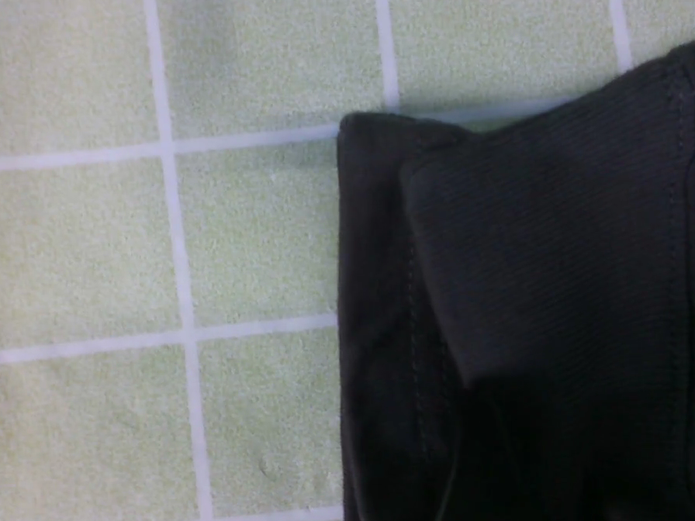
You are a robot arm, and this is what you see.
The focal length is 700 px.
**Question:** What distance is pixel (42, 191) from the camera at? Measure in cm. Digits only.
**Answer:** 13.6

**Question:** Compute the depth of pixel (333, 497) in camera coordinates. Measure in cm. Digits only.
**Answer:** 13.5

**Question:** Find the depth of pixel (657, 450). Measure in cm. Digits only.
**Answer:** 13.7

**Question:** Check which of pixel (497, 465) and pixel (446, 126) is farther from the camera.
**Answer:** pixel (446, 126)

